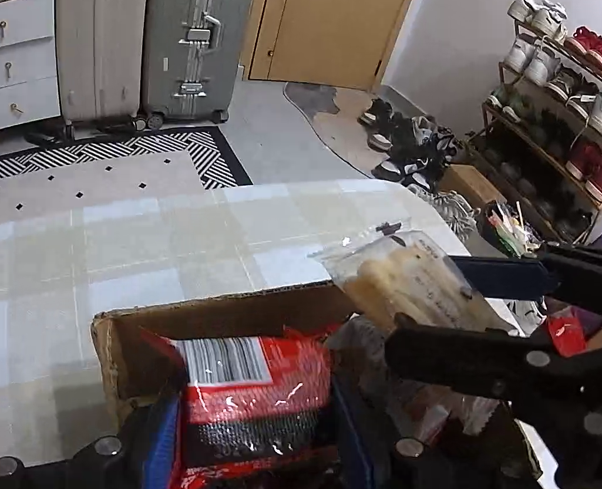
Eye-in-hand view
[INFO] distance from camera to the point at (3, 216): 94.5 centimetres.
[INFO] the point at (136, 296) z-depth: 30.5 centimetres.
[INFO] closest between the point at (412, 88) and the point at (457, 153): The point at (457, 153).
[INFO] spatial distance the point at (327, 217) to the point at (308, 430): 37.5 centimetres.
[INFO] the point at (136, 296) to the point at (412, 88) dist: 316.8 centimetres.
